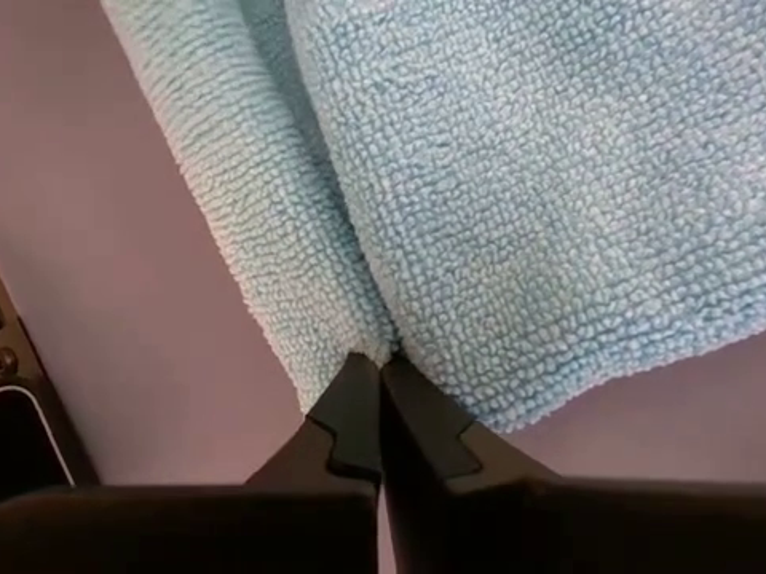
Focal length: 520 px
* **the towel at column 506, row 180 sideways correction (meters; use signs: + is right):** 0.03
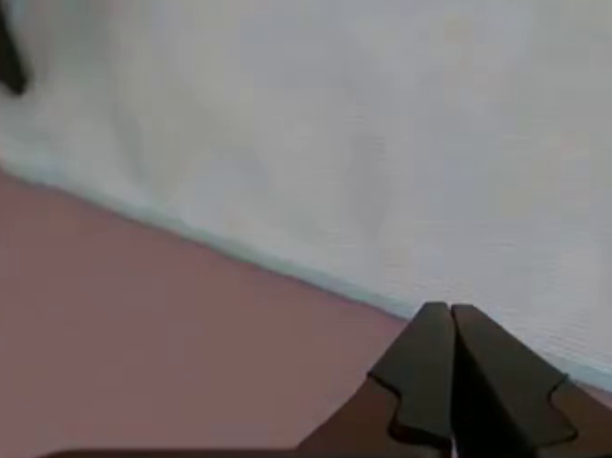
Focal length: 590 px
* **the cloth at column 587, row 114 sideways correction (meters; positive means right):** 0.07
